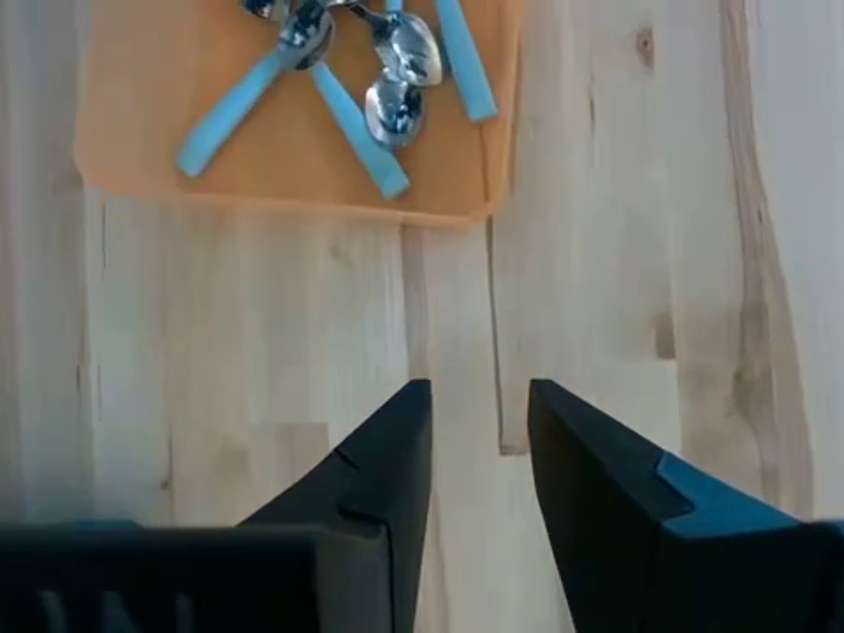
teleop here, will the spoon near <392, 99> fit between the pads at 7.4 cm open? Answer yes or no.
yes

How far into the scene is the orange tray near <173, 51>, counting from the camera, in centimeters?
Close to 31.2 cm.

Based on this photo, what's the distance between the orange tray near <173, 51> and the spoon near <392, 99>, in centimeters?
That's roughly 12.9 cm.

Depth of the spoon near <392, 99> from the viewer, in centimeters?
It's 29.1 cm away.

